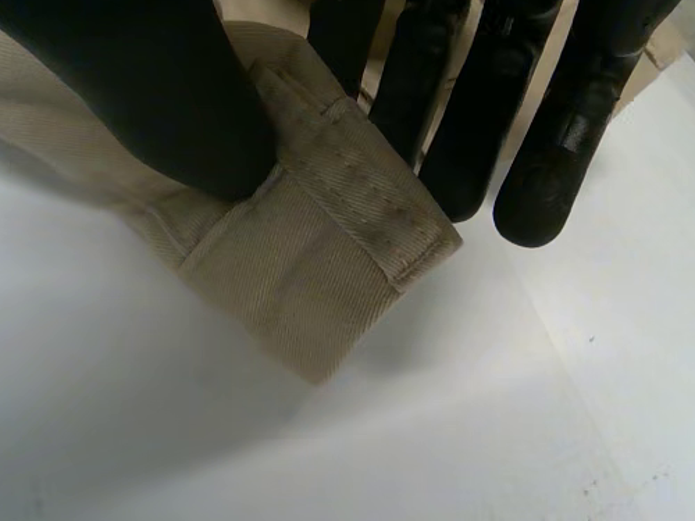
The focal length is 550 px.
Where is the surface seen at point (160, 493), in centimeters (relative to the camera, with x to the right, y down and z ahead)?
(-5.8, 7.2, 17.5)

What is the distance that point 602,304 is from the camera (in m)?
0.300

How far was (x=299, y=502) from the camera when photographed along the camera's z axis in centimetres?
19.2

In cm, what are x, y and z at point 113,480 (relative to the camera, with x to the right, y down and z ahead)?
(-7.1, 6.7, 17.2)

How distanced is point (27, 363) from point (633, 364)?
10.98 inches

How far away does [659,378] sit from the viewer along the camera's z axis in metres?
0.293

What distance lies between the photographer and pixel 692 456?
0.913 ft

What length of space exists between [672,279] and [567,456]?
161 mm

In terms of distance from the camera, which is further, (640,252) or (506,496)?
(640,252)

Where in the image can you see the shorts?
(299, 263)

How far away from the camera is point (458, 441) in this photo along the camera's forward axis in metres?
0.228

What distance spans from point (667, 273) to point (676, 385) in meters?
0.079

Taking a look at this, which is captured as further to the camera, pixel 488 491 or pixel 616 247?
pixel 616 247

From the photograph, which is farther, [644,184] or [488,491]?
[644,184]

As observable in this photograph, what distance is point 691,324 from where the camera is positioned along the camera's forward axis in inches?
12.91

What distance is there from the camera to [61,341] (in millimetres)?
183

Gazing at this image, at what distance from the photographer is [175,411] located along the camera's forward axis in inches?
7.37

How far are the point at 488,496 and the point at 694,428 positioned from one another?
143mm
